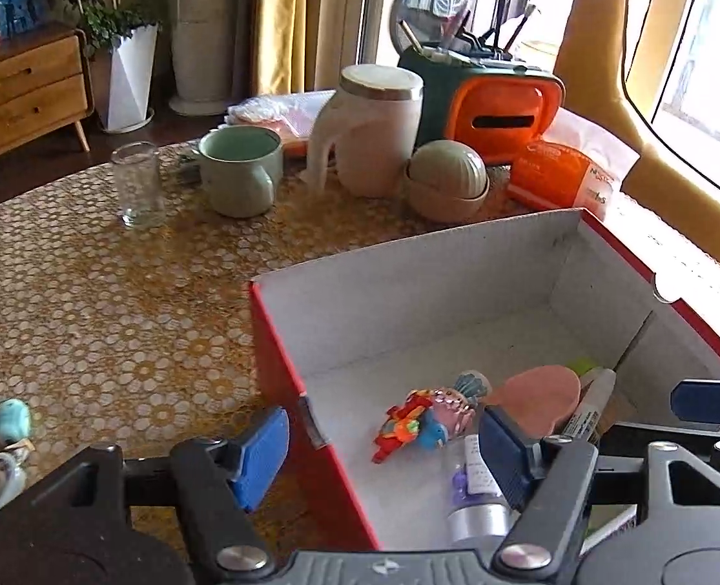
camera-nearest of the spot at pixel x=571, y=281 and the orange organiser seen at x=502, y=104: The spot at pixel x=571, y=281.
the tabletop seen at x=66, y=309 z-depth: 0.380 metres.
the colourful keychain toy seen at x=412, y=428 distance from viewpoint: 0.294 metres.
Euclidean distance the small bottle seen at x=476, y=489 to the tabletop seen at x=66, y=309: 0.368 metres.
